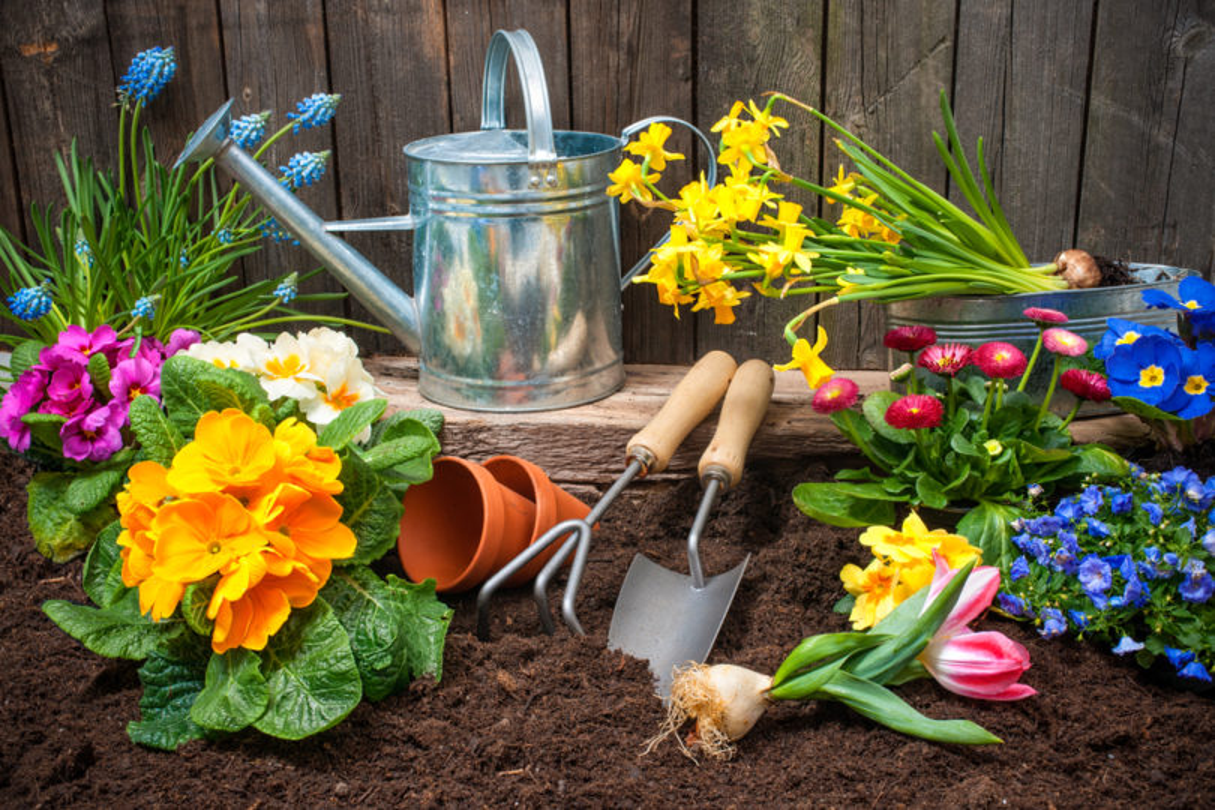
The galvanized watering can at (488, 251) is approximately 14.0 inches in width.
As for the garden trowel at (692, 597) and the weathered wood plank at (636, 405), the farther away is the weathered wood plank.
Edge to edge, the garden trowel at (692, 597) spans 2.9 inches.
